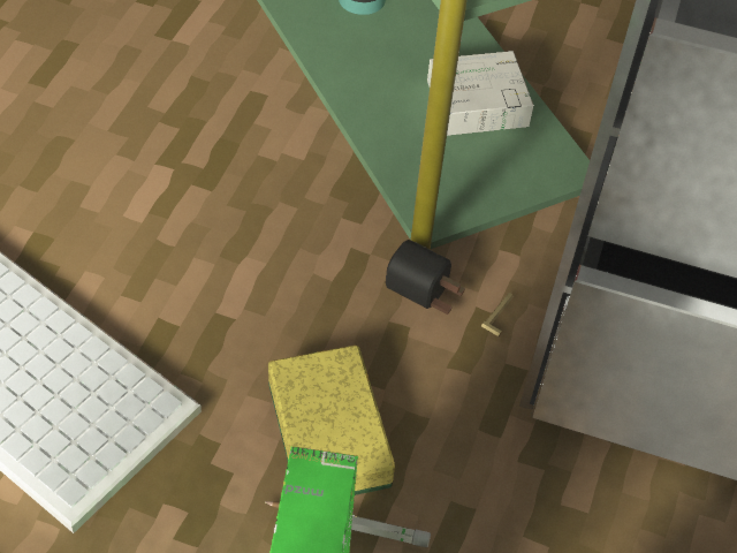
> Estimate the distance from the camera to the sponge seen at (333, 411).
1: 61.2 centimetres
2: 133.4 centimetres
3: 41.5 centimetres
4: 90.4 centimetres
4
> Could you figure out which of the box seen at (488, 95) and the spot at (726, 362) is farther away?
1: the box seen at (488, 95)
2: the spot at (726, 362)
1
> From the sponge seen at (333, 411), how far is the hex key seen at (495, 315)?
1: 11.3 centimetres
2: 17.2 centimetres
2
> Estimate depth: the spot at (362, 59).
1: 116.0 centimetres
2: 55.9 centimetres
1
